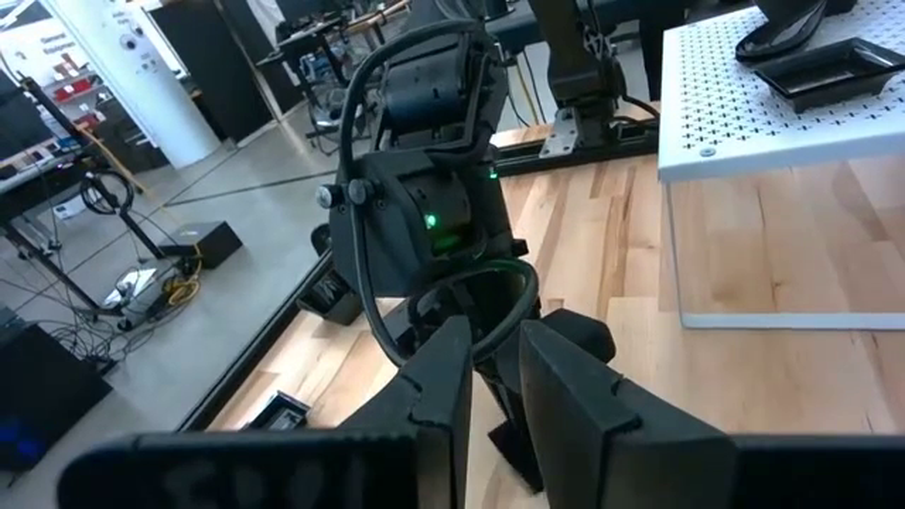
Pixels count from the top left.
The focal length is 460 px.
<question>Does the white perforated metal tray at (733, 132) fall inside a 10 centimeters radius around the gripper's fingertips?</question>
<answer>no</answer>
<question>Hey, the place where the white perforated metal tray at (733, 132) is: how would the tiny dark square plate at (840, 71) have to move to get there, in the camera's left/right, up/down and forward/back? Measure in cm.</question>
<answer>6.3 centimeters left, then 3.6 centimeters down, then 1.1 centimeters forward</answer>
